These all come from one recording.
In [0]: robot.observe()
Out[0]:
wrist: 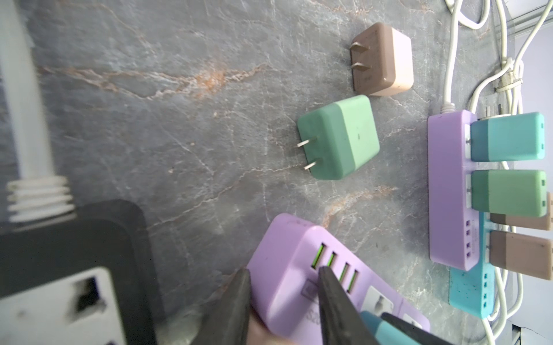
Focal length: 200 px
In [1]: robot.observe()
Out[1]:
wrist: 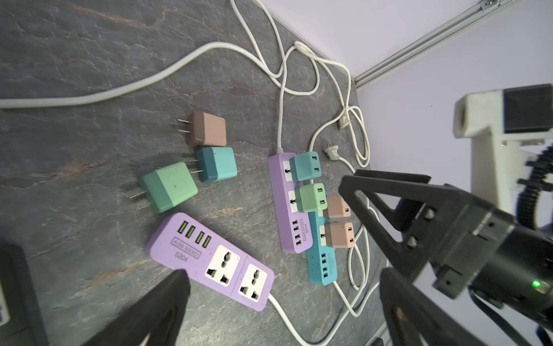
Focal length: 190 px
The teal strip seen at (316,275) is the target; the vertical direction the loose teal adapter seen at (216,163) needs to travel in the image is down.
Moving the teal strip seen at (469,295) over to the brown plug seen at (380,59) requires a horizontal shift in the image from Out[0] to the left.
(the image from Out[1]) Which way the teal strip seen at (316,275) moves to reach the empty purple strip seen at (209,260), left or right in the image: left.
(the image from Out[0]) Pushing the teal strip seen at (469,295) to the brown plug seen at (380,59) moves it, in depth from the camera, closer
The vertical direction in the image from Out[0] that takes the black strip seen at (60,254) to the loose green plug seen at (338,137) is up.
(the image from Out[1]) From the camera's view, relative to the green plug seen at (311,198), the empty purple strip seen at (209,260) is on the left.
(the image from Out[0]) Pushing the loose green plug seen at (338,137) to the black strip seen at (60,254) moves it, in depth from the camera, closer
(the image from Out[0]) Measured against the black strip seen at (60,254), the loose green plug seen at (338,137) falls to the right in the image.
